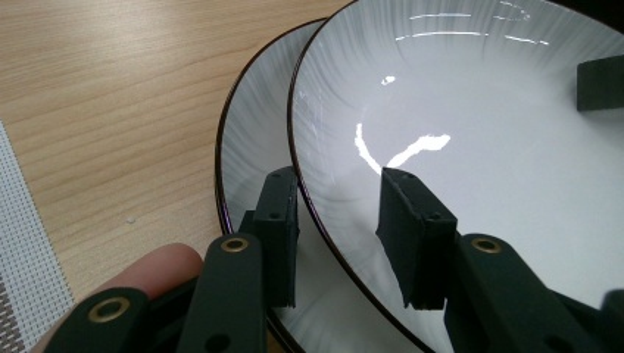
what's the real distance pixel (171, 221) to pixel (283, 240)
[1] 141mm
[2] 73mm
[2] 73mm
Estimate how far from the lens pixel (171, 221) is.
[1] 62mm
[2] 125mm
[2] 125mm
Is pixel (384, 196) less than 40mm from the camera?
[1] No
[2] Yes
[1] No
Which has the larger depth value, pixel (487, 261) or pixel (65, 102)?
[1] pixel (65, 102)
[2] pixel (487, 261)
[1] pixel (65, 102)
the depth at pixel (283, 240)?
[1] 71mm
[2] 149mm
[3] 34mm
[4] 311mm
[1] 71mm
